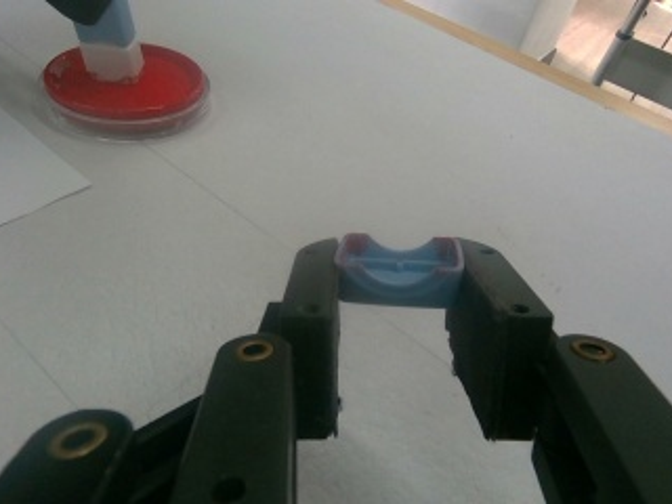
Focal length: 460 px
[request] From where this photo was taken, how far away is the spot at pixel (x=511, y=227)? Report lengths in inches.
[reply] 8.9 in.
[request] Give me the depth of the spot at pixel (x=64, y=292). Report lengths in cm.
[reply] 16.0 cm.
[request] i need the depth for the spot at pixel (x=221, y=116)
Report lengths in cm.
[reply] 25.1 cm.
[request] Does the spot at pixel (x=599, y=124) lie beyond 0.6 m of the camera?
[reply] Nope.
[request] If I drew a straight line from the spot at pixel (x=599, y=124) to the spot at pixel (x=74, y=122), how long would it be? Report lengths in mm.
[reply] 333 mm.
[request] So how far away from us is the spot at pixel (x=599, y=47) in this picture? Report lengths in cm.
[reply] 240.4 cm.
